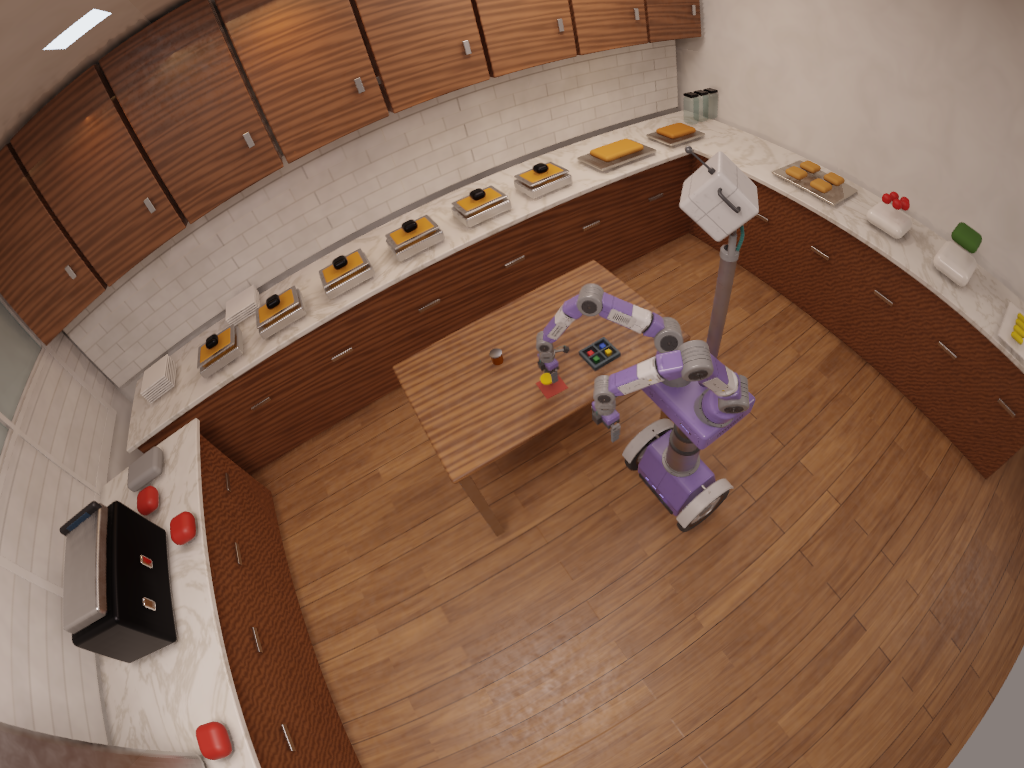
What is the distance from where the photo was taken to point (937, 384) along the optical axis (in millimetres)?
2002

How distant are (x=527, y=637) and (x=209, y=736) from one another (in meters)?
1.592

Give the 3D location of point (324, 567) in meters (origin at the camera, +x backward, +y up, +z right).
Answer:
(-2.477, -1.154, -1.179)

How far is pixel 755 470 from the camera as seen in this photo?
2.332 meters

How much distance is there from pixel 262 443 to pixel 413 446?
1.171 m

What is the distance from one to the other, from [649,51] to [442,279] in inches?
112.50

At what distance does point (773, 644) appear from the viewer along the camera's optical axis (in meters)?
1.723

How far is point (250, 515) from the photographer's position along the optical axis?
2.400 metres

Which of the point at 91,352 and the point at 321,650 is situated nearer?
the point at 321,650

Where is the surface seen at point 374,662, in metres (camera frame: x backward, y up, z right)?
(-2.065, -1.546, -0.763)

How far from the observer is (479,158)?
3171 mm

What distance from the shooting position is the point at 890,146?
80.69 inches

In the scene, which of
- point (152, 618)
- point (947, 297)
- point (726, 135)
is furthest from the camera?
point (726, 135)

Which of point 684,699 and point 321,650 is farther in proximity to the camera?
point 321,650

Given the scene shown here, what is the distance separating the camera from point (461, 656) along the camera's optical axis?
2.033m

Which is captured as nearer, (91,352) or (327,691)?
(327,691)

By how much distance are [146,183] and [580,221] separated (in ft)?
9.589

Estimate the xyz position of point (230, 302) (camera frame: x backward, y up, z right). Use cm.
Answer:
(-277.9, 59.5, -205.6)

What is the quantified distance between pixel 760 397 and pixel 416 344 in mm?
2378

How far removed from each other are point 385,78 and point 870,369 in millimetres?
3805

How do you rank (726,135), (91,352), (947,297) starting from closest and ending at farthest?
(947,297), (91,352), (726,135)

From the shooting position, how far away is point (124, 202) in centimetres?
176.2

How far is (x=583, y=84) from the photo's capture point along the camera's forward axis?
3096 millimetres
